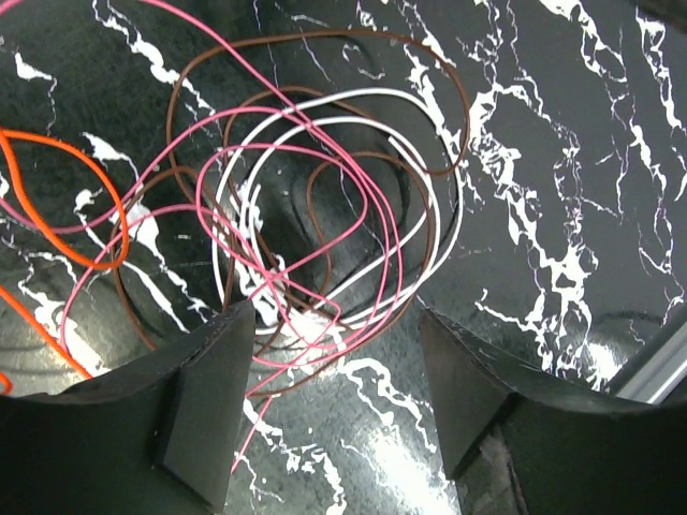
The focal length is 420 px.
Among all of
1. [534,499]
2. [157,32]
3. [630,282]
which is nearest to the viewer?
[534,499]

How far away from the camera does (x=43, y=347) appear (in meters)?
0.16

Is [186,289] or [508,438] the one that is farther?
[186,289]

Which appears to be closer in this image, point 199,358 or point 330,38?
point 199,358

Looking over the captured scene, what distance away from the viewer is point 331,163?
0.19 m

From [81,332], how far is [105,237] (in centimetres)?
3.9

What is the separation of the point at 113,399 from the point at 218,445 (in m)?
0.05

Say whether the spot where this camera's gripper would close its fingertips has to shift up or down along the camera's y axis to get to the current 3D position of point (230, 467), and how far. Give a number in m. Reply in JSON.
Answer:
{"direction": "down", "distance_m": 0.040}

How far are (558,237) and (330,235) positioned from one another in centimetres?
14.6

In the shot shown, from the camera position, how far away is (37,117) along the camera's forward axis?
148mm

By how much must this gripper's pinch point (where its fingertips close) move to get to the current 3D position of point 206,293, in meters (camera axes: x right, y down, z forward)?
(-0.057, -0.006, 0.030)

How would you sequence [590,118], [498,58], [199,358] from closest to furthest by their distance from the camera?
[199,358]
[498,58]
[590,118]

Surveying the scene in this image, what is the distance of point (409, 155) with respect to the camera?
20.4 centimetres

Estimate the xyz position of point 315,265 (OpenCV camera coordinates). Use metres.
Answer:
(-0.014, 0.002, 0.195)

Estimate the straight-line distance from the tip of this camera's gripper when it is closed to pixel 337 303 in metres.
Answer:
0.05

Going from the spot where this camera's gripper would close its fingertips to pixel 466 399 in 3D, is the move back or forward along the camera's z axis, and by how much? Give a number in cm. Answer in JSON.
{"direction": "back", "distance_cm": 5.3}

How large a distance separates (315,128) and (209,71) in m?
0.05

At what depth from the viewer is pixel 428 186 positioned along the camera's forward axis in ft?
0.65

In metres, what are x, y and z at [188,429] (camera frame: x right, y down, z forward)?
(-0.032, 0.035, 0.086)

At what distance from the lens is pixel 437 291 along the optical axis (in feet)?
0.73

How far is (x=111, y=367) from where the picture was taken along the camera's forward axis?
16.9 cm

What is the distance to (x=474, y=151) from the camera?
219 mm

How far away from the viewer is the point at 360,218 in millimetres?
193

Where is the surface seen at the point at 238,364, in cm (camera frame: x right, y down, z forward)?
(-3.2, 3.1, 12.6)

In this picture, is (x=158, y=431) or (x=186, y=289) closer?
(x=158, y=431)

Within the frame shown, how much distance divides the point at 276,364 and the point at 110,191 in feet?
0.33

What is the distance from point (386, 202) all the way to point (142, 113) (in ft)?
0.36
